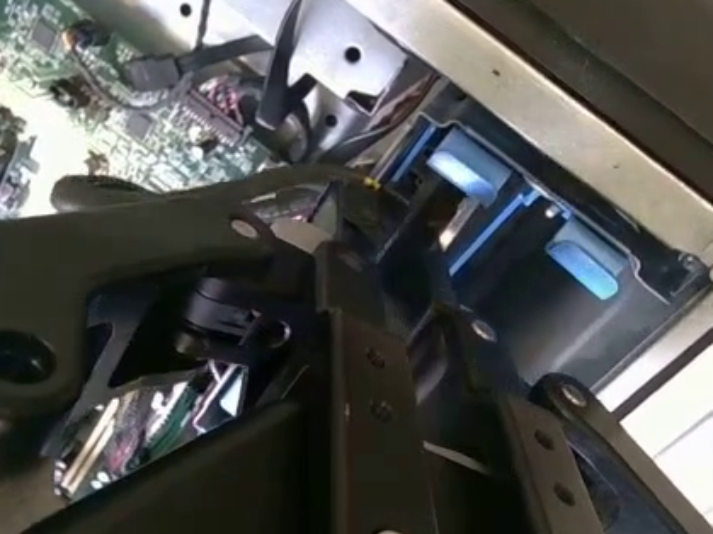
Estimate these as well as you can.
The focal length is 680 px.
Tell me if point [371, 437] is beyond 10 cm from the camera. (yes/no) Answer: No
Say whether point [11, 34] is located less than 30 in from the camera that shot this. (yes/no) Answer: Yes
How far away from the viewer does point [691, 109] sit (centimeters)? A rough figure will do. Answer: Approximately 12 cm
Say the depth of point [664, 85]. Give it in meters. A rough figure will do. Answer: Approximately 0.11 m
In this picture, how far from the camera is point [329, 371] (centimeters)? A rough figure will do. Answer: Approximately 9 cm
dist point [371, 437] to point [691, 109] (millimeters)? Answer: Approximately 82 mm
